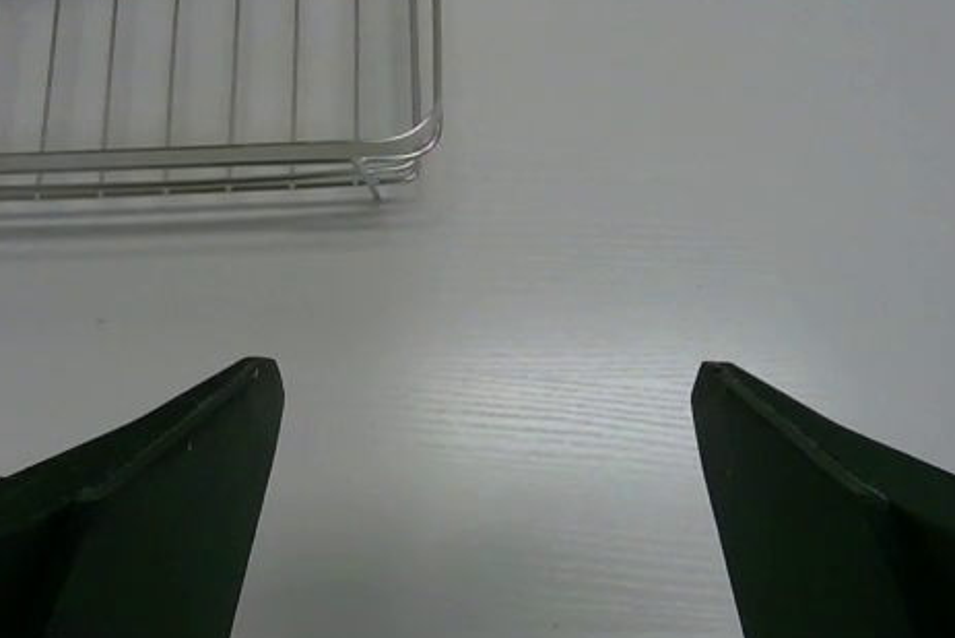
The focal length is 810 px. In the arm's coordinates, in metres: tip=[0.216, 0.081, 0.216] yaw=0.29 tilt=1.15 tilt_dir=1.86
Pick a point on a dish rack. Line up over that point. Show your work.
Dish rack: at (81, 5)
Spot straight below the gripper: (488, 458)
Error right in the picture ≈ -0.215 m
Error up in the picture ≈ 0.234 m
Picture right, in the arm's axes = (cos(yaw), sin(yaw)) = (cos(0.29), sin(0.29)) = (0.958, 0.286)
Picture up, in the arm's axes = (-sin(yaw), cos(yaw)) = (-0.286, 0.958)
Move = error right × picture right + error up × picture up = -0.215 × (0.958, 0.286) + 0.234 × (-0.286, 0.958) = (-0.273, 0.163) m
Target = tip + move = (0.216, 0.081) + (-0.273, 0.163) = (-0.057, 0.244) m
Length of the move = √((-0.273)² + 0.163²) = 0.318 m
Lined up already (within 0.02 m)? 0.318 ≥ 0.02, so no
